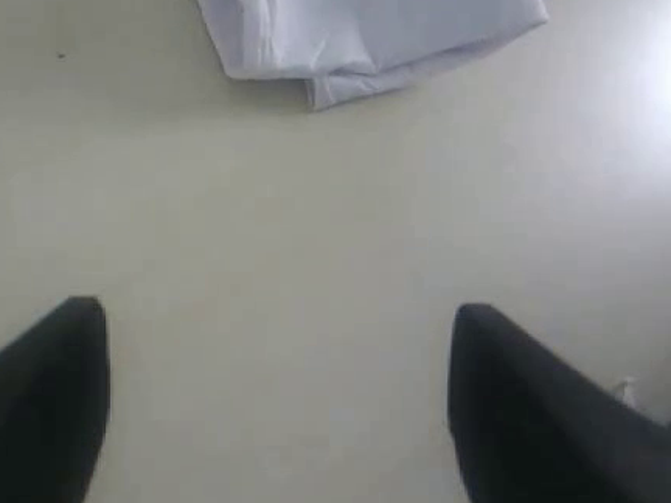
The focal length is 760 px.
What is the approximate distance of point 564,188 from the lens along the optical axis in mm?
580

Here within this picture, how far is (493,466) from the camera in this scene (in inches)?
4.37

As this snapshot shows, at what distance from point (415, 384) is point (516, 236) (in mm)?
144

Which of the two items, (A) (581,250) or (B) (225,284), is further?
(A) (581,250)

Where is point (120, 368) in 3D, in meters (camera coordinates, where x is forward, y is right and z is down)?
(0.389, -0.109, 0.059)

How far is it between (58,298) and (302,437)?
14.6cm

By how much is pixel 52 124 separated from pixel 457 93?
29.7cm

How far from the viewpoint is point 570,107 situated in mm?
621

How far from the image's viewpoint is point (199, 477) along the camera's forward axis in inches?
15.21

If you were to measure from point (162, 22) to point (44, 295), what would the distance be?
19.8 cm

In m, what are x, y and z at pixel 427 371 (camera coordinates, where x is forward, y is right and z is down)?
(0.465, 0.054, 0.071)

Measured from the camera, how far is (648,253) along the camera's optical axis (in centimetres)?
58.8

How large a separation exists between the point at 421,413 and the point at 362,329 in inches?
2.26

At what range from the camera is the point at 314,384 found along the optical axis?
43.1 cm

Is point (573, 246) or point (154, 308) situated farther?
point (573, 246)

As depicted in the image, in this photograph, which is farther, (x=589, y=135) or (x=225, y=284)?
(x=589, y=135)

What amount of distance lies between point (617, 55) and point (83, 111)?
0.47 meters

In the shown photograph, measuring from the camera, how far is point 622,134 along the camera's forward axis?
0.63m

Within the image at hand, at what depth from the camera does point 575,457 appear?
88mm

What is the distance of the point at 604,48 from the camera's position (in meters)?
0.68

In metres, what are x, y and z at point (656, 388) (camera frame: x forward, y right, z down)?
(0.537, 0.214, 0.091)
